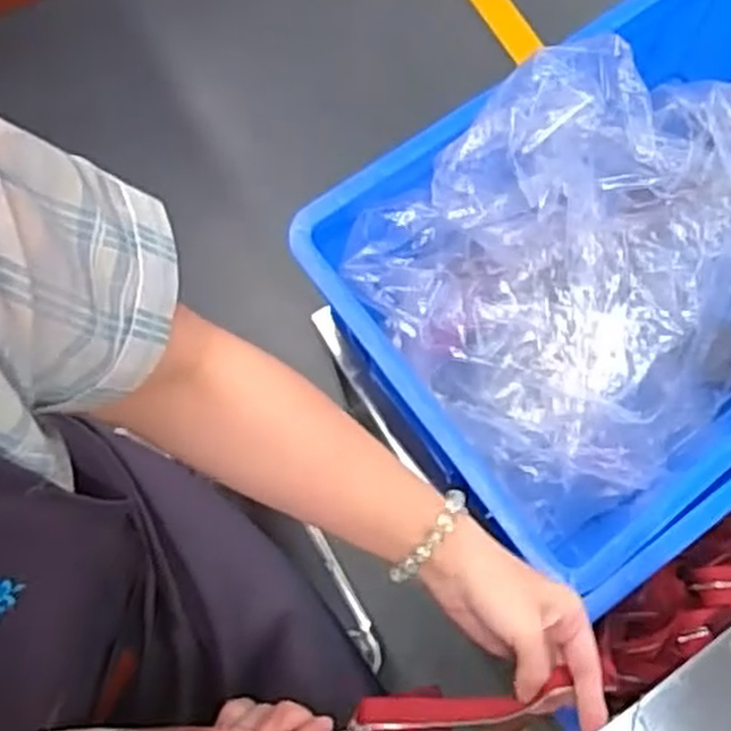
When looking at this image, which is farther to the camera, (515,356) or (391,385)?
(515,356)

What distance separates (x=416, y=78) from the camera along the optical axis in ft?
5.210

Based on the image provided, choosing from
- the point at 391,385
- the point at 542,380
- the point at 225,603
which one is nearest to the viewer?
the point at 225,603

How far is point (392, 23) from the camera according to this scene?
156.3 cm

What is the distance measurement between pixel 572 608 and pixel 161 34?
1.442 m

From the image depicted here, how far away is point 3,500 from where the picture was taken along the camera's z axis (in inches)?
12.36

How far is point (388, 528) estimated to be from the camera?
1.631ft

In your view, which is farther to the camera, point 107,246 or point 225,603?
point 225,603

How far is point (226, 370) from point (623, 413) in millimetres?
433

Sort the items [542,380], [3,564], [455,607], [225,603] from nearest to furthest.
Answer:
[3,564] → [455,607] → [225,603] → [542,380]

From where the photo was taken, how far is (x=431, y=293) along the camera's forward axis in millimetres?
747

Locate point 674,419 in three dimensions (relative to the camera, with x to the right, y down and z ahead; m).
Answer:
(0.299, 0.052, 0.791)

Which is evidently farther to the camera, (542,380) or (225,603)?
(542,380)

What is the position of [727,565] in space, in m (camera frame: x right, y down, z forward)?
(0.307, 0.170, 0.699)

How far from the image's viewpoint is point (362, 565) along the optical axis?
1.230 m

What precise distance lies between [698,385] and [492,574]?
16.20 inches

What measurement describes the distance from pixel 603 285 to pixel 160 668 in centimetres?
46.4

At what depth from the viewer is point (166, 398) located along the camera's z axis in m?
0.449

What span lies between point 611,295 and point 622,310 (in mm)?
18

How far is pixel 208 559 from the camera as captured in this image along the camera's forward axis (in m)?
0.619

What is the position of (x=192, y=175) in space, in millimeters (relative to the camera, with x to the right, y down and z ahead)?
(-329, -372, 1677)

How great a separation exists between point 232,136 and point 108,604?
1295 mm

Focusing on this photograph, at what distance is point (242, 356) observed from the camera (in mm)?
463
